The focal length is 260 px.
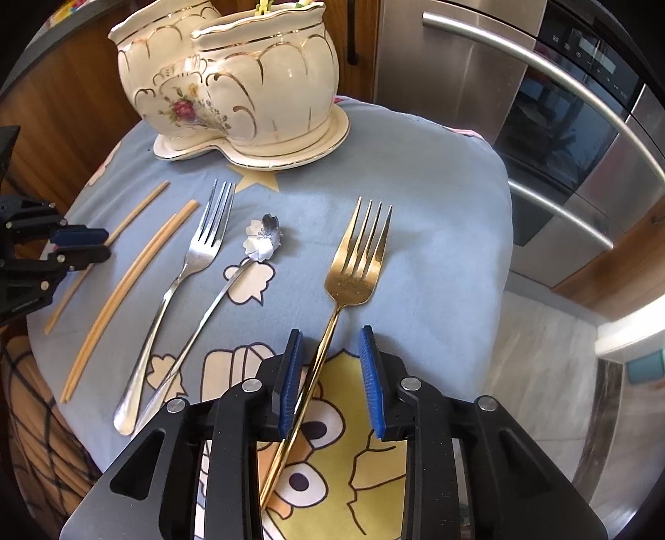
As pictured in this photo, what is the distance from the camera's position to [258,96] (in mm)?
106

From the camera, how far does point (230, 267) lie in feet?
0.480

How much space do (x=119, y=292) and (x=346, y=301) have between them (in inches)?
6.28

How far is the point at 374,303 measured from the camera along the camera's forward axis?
13.4 centimetres

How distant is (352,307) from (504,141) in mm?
394

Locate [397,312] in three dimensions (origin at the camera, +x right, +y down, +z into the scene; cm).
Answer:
(3.4, 2.0, 13.2)

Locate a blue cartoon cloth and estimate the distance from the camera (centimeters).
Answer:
[436,199], 16.1 centimeters

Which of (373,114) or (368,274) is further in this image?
(373,114)

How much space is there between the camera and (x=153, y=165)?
7.38 inches

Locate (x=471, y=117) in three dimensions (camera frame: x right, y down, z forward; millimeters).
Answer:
(208, -235, 289)

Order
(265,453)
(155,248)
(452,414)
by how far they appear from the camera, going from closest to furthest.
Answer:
(452,414)
(265,453)
(155,248)

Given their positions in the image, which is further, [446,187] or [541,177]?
[541,177]

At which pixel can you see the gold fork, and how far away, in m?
[353,270], 0.140 m

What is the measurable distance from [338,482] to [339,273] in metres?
0.113

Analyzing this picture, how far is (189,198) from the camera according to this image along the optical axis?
16.8 centimetres

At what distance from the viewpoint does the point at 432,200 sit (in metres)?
0.161

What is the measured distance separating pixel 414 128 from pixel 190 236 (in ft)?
0.654

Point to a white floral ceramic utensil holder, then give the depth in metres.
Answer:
[232, 79], 0.095 metres

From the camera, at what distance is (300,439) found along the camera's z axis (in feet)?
0.350

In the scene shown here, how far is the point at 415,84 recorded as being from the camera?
280 mm
